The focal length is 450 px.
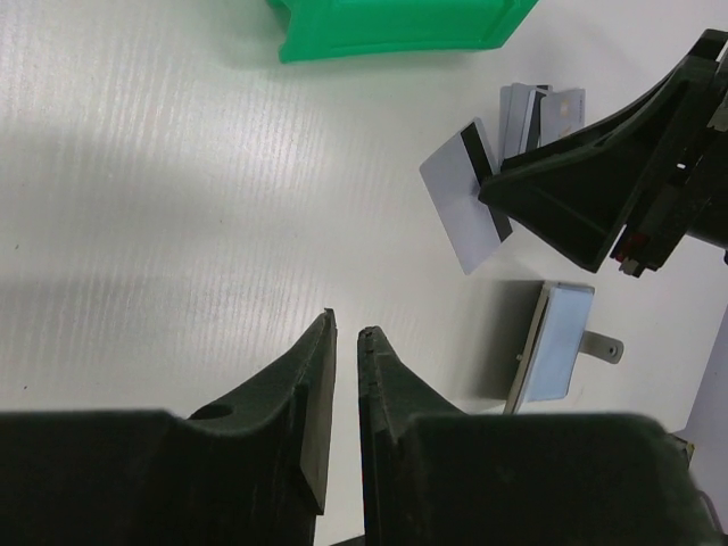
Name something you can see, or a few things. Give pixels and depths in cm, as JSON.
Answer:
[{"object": "bin", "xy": [398, 23], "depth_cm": 17.5}]

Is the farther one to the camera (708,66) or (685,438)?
(685,438)

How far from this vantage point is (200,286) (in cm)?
19.3

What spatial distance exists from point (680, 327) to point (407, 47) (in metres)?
0.567

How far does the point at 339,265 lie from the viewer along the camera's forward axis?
23.3cm

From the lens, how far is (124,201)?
0.550 feet

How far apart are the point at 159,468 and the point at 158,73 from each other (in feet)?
0.554

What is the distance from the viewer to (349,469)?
0.898 ft

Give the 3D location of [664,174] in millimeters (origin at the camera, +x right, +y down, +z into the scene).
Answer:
(127, -44, 188)

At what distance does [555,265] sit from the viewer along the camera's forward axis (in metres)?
0.356

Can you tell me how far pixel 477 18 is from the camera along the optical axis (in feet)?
0.643

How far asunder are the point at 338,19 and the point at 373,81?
0.202 ft

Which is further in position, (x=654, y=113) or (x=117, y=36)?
(x=654, y=113)

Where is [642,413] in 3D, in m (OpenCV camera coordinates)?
(0.352, 0.172, 0.563)

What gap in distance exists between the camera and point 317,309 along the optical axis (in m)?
0.232

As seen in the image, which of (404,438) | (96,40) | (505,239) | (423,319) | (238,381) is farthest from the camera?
(505,239)

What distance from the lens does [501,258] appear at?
312 mm

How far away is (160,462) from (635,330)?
0.546 metres
